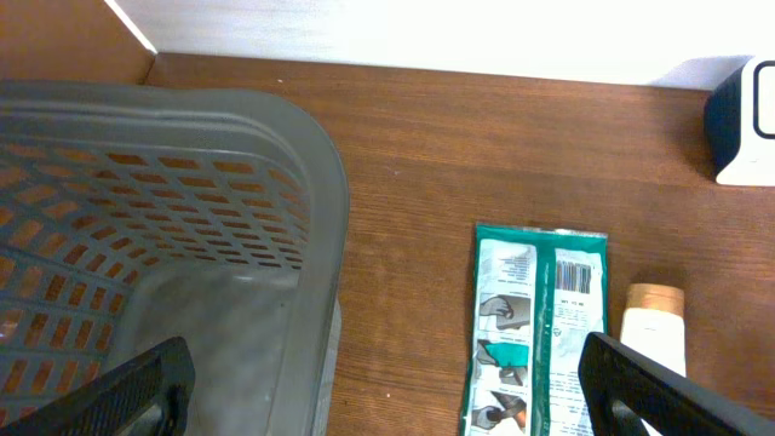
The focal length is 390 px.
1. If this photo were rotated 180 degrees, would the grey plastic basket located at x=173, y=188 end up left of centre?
no
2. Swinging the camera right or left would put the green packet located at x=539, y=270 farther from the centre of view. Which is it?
left
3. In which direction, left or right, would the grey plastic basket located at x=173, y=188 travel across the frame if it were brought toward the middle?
right
